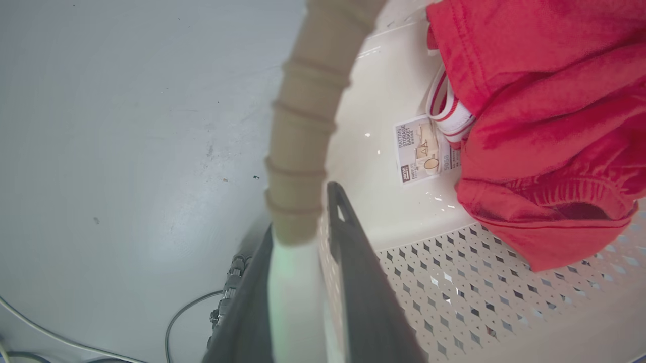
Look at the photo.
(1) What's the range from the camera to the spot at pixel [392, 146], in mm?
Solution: 372 millimetres
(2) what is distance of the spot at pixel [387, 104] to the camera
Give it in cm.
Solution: 35.4 centimetres
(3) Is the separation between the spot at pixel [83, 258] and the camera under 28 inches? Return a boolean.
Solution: True
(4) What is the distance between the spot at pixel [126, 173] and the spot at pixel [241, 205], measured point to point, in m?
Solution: 0.196 metres
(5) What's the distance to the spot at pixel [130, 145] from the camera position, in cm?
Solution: 39.7 centimetres
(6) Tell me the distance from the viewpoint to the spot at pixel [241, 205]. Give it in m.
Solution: 0.437 metres
